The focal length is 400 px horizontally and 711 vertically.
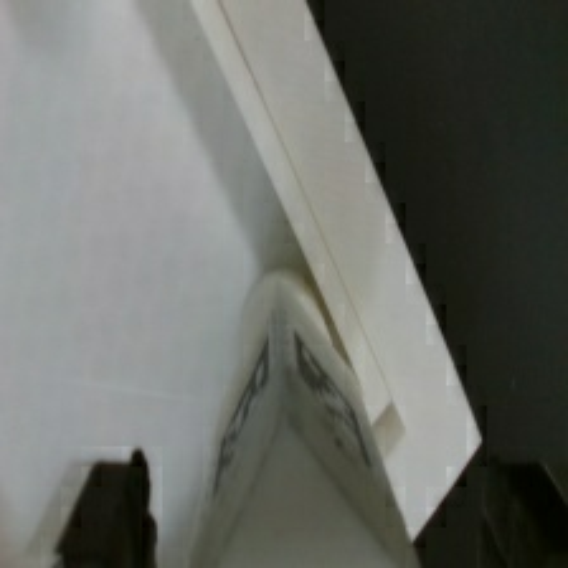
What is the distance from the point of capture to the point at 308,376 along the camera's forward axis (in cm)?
8.5

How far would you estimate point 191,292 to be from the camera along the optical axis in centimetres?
15.3

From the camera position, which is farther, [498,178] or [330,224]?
[498,178]

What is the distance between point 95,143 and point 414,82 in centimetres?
11.9

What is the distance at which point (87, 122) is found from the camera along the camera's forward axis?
14.5 cm

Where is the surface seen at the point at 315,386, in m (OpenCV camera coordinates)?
(0.006, 0.013, 0.085)

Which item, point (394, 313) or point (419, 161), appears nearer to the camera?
point (394, 313)

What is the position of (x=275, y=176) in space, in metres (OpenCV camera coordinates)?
(-0.004, -0.018, 0.124)

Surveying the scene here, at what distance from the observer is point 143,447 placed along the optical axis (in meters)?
0.157

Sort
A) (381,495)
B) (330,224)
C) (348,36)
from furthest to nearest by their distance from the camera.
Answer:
(348,36)
(330,224)
(381,495)

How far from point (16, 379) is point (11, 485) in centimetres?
2.4

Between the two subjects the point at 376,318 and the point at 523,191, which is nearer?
the point at 376,318

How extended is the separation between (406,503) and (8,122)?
0.159 meters

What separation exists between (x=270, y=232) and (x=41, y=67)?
0.087 metres

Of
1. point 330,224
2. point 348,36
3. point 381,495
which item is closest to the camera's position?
point 381,495

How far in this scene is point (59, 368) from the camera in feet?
0.499

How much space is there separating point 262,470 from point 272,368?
2.2 cm

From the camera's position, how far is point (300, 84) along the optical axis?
0.122 metres

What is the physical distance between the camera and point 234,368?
0.157 metres

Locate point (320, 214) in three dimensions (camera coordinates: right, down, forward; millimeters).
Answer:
(10, -12, 126)

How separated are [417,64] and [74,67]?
0.411 ft

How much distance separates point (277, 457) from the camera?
0.202ft

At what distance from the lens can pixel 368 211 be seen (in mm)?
127
